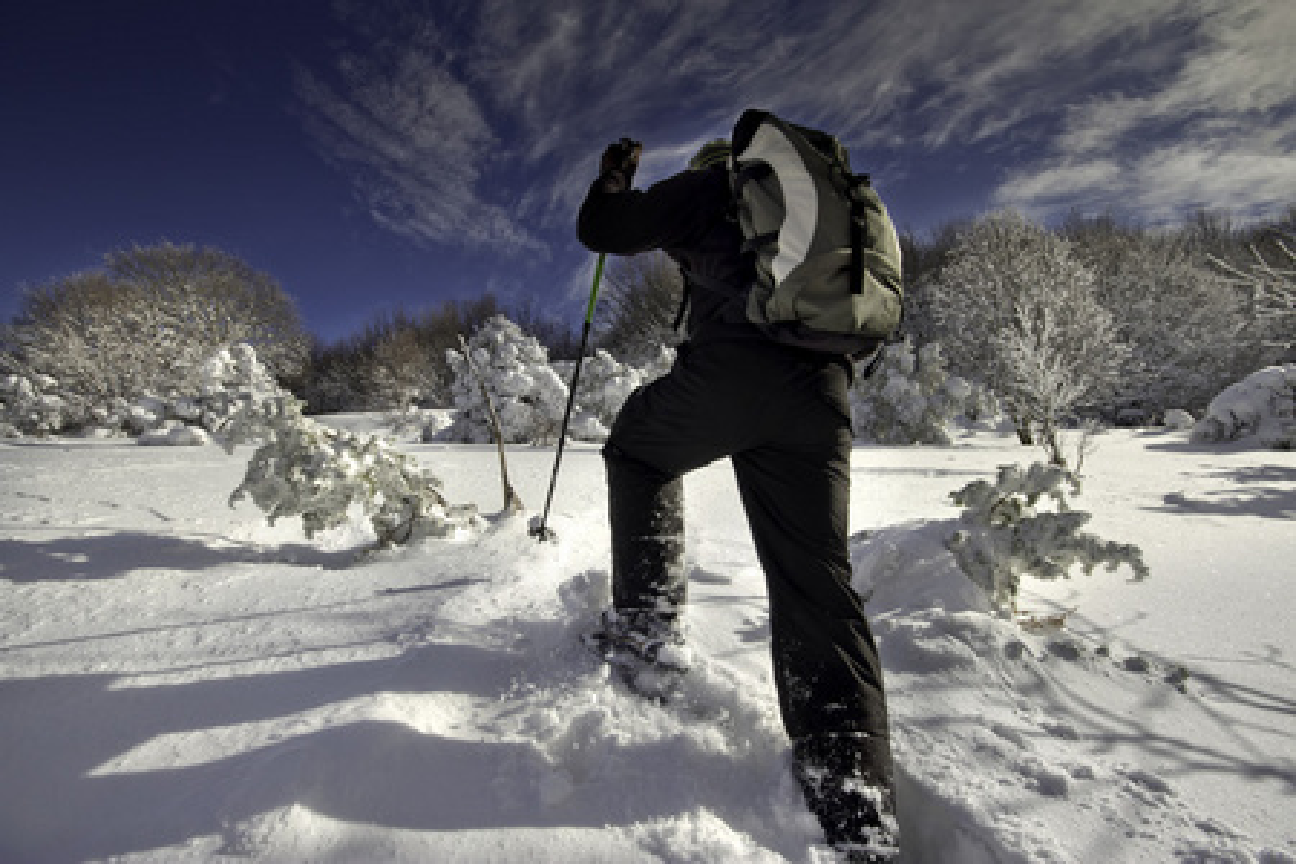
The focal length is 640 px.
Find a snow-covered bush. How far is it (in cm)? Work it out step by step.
Pixel: (318, 462)
Edge pixels: (205, 393), (444, 534)
Apparent size = sqrt((444 - 205)**2 + (534 - 393)**2) = 277 px
Real size ~ 90.7 cm
Distance from the camera = focal length * real size / apparent size = 640 * 90.7 / 277 = 209.6 cm
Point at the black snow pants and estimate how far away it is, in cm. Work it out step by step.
Pixel: (784, 531)
Edge pixels: (692, 347), (853, 830)
Apparent size = sqrt((853 - 692)**2 + (830 - 347)**2) = 509 px
Real size ~ 89.6 cm
Distance from the camera = focal length * real size / apparent size = 640 * 89.6 / 509 = 112.7 cm
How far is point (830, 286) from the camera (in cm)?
102.3
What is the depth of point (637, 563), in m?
1.329
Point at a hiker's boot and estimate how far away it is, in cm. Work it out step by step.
Pixel: (643, 649)
Edge pixels: (600, 617), (681, 678)
Apparent size = sqrt((681 - 600)**2 + (678 - 617)**2) = 101 px
Real size ~ 20.2 cm
Distance from the camera = focal length * real size / apparent size = 640 * 20.2 / 101 = 128.0 cm
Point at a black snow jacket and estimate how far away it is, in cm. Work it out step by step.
Pixel: (681, 237)
Edge pixels: (600, 177), (761, 335)
Apparent size = sqrt((761 - 600)**2 + (335 - 177)**2) = 226 px
Real size ~ 42.1 cm
Distance from the camera = focal length * real size / apparent size = 640 * 42.1 / 226 = 119.2 cm
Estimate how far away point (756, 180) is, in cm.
109.7
